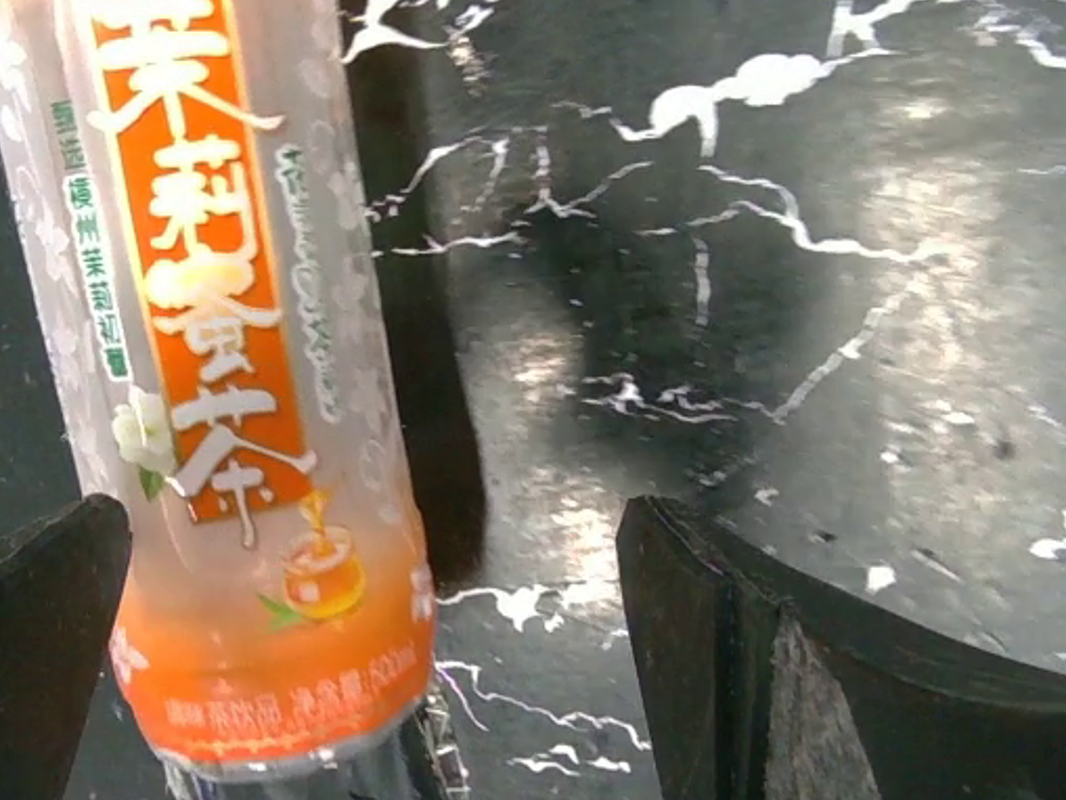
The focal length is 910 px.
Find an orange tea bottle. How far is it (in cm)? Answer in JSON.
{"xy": [149, 3], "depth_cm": 13.7}
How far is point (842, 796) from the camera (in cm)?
7.4
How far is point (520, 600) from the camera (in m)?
0.20
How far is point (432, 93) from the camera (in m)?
0.18
